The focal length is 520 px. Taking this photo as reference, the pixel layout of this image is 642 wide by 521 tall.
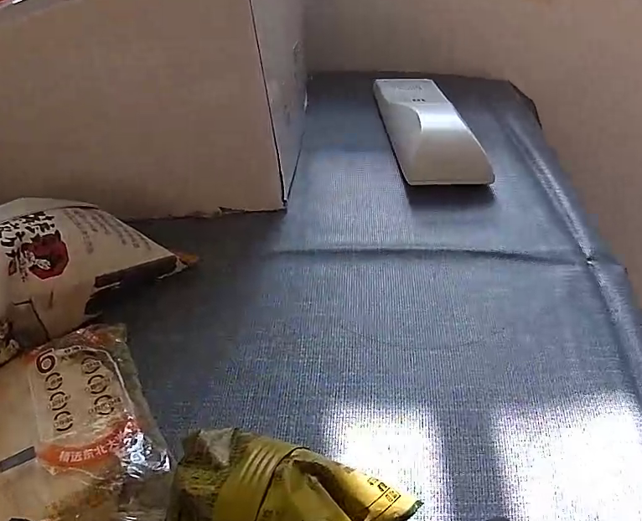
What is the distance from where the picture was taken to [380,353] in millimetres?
175

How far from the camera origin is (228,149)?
0.23m

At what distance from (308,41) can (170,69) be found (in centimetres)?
23.9

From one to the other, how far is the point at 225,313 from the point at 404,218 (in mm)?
96

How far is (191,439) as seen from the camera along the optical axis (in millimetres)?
120

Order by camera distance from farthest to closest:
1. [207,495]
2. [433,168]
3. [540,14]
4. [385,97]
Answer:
[540,14]
[385,97]
[433,168]
[207,495]

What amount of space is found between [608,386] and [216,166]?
0.611ft

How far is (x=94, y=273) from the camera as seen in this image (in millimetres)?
182

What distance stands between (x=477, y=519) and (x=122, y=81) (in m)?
0.21

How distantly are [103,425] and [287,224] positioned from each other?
13.0 cm

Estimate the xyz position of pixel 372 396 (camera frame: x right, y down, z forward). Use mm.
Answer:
(17, 43, 161)

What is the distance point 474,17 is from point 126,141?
0.31m

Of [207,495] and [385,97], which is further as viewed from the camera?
[385,97]

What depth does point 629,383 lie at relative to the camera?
15.8 cm

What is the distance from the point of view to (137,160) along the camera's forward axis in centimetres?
23.0

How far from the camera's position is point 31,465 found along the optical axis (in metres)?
0.12

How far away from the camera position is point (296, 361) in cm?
17.4

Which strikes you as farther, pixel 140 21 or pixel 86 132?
pixel 86 132

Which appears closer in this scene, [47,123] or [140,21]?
[140,21]

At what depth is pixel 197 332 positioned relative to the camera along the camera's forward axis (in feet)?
0.61

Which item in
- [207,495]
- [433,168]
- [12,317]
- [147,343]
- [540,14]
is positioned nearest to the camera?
[207,495]

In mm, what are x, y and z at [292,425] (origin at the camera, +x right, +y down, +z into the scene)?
(-9, 51, 154)

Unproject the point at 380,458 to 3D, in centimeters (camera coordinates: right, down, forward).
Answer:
(1.8, 5.7, 14.3)
